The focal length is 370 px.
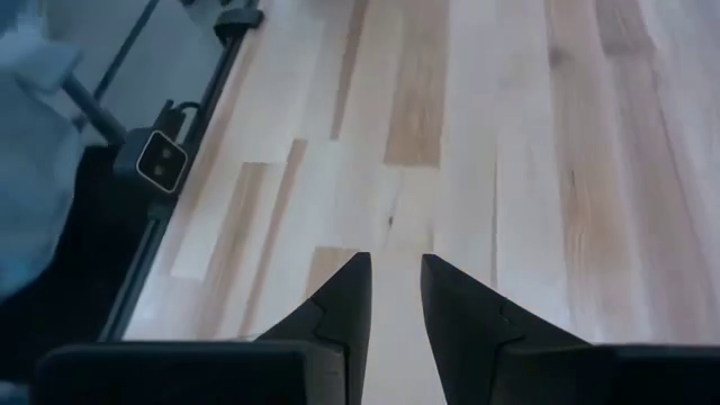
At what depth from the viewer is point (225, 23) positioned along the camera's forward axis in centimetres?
42.0

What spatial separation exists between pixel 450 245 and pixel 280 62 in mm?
265

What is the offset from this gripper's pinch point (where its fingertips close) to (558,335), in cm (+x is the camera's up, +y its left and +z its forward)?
(-0.3, -2.2, -4.9)

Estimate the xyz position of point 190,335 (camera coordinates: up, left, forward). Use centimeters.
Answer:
(-9.6, 12.7, 26.8)

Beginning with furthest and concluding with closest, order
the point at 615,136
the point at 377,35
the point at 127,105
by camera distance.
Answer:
the point at 127,105 > the point at 377,35 > the point at 615,136

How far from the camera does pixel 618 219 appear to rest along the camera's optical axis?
243 millimetres

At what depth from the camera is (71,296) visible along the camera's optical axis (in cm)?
55.2

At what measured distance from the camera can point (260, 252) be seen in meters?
0.287

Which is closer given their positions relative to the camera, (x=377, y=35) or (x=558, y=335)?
(x=558, y=335)

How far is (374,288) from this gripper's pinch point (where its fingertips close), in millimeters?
152

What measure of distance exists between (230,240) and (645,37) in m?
0.387

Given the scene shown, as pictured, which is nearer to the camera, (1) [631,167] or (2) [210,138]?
(1) [631,167]

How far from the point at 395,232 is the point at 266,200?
114 millimetres

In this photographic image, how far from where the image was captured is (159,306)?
0.284m

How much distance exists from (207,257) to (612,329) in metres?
0.288

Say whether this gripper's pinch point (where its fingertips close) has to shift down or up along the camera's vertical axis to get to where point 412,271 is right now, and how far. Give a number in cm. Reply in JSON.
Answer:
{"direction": "down", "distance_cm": 2.8}

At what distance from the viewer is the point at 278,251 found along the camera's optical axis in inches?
11.19

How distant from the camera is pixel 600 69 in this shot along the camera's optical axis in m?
0.300

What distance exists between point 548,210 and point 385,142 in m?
0.137

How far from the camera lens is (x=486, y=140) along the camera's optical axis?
0.957 feet

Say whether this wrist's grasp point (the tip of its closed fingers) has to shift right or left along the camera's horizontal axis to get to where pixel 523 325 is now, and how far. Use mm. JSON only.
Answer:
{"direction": "right", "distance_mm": 18}

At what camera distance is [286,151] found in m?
0.327

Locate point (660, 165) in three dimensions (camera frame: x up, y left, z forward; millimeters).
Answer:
(28, -210, 254)

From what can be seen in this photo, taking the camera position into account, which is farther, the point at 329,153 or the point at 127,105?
the point at 127,105

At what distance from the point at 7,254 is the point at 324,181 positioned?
54.5 cm

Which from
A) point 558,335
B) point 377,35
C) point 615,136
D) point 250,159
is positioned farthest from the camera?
point 377,35

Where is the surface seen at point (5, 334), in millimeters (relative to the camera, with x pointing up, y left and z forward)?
(-196, 545, 552)
